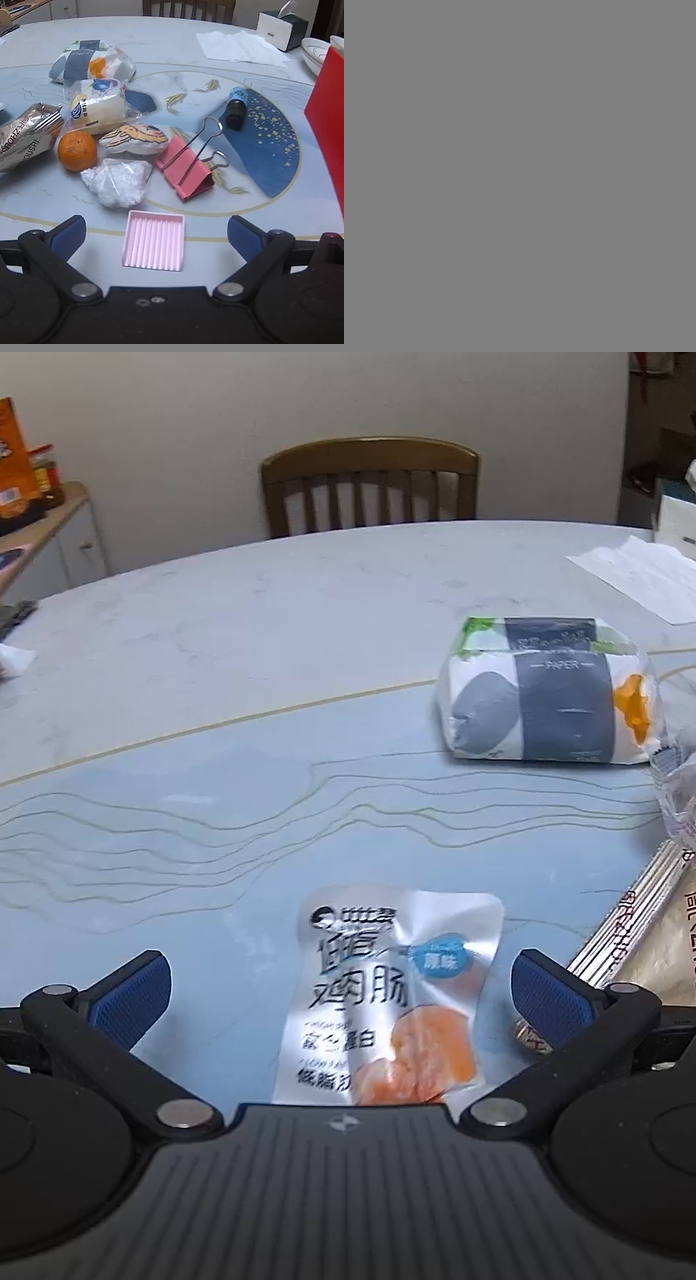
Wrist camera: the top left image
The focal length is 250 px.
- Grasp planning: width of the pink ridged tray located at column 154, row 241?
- 4.4 cm
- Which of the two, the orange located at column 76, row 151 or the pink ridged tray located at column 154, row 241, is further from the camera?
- the orange
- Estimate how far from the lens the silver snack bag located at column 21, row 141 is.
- 19.4 cm
